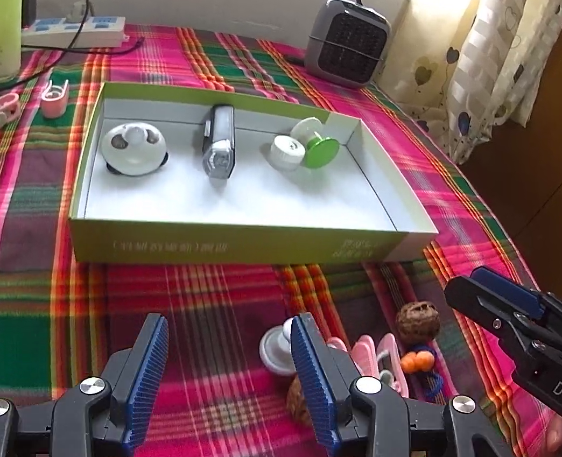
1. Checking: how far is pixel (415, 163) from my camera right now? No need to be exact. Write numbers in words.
thirty-nine centimetres
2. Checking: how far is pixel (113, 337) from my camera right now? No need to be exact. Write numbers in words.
fourteen centimetres
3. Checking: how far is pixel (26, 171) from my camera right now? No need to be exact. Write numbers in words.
seventeen centimetres
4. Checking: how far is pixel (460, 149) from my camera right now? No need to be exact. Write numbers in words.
sixty-three centimetres
